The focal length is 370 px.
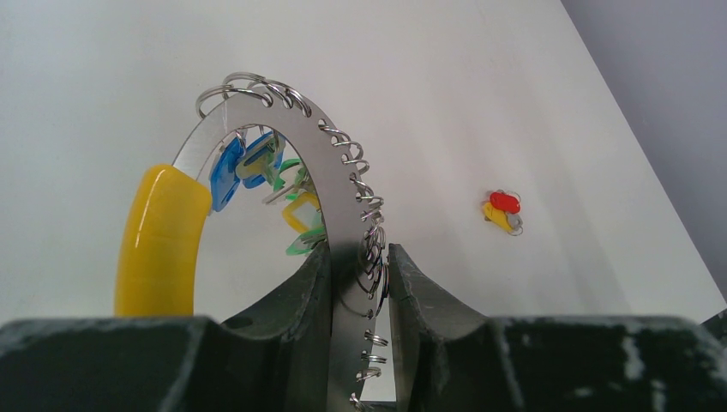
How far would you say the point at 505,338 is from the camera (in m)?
0.035

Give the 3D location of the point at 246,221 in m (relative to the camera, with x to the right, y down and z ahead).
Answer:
(-0.108, 0.011, 0.331)

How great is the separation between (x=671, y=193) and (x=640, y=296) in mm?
252

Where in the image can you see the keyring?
(339, 197)

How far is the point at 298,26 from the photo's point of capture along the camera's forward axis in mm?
433

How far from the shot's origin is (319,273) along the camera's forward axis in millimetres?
110

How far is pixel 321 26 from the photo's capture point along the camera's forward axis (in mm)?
445

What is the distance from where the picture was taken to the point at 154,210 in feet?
0.427

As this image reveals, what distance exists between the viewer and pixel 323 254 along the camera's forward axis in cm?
13.0

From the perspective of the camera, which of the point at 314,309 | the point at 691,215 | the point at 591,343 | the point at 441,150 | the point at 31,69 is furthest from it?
the point at 691,215

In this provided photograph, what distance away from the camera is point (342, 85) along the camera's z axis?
0.425 meters

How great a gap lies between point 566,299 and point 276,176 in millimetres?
404

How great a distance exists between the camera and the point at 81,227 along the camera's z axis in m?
0.283

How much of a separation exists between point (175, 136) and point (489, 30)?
0.480 m

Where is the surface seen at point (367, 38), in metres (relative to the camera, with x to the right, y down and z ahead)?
(0.001, -0.216, 0.466)

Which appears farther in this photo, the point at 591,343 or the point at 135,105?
the point at 135,105

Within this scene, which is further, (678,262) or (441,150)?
(678,262)

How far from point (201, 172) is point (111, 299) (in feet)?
0.664
